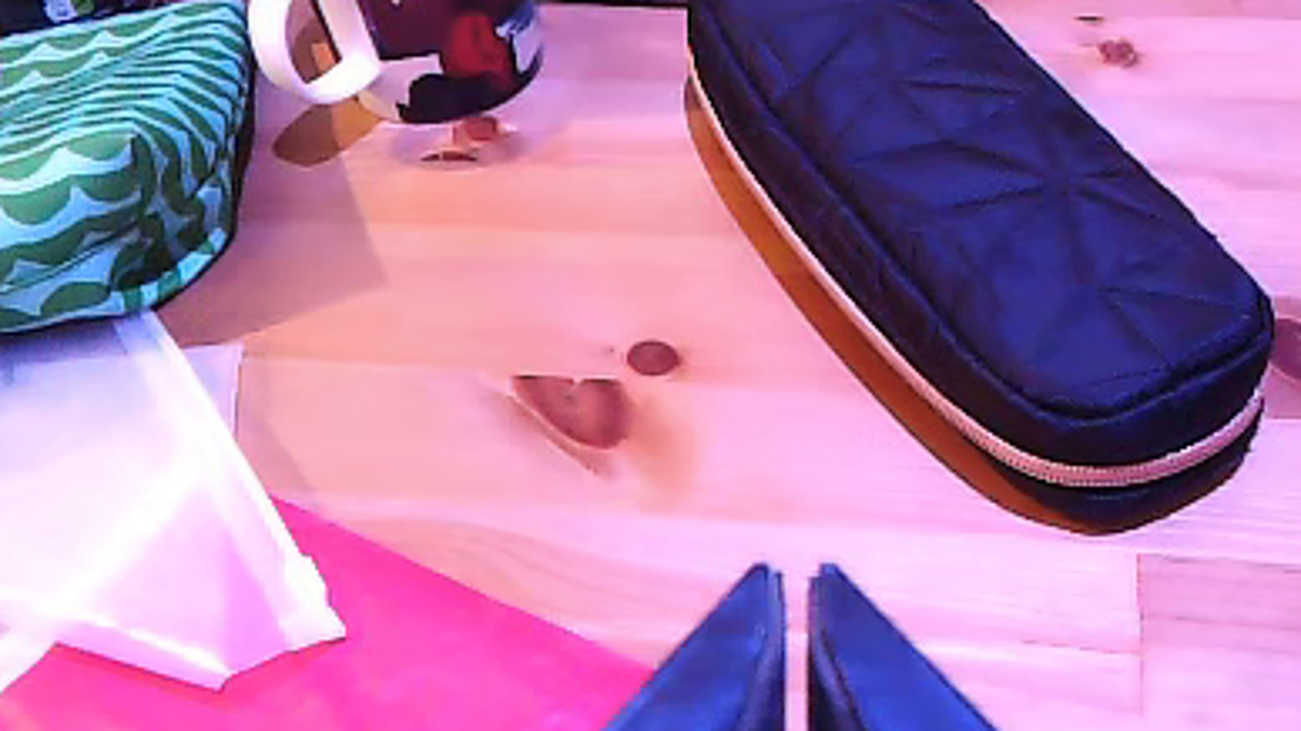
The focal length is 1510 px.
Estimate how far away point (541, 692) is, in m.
0.346
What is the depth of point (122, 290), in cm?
44.4
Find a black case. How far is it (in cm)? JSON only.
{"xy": [1010, 259], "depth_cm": 37.8}
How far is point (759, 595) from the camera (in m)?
0.121
